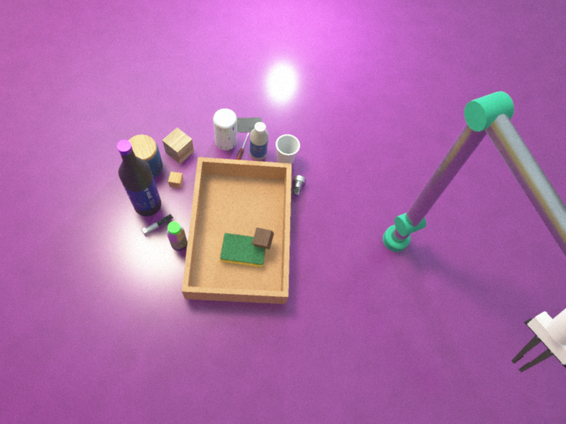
Q1. Tell me the distance from the viewpoint to the sponge at 241,251. [feet] A rough figure will do.
A1. 4 feet

Q2. Camera distance of pixel 214,290? [feet] A rough figure will do.
A2. 4 feet

Q3. The cup at 287,148 and pixel 411,208: which of them is farther from the lens?
A3. The cup at 287,148

Q4. camera to pixel 261,204 distance pls
[feet] A rough figure will do.
A4. 4 feet

Q5. Quick one: depth of the block at 262,238? [feet] A rough figure will do.
A5. 4 feet

Q6. What's the spatial distance between the sponge at 241,251 and the bottle at 259,142? [feet] A rough figure will do.
A6. 1 foot

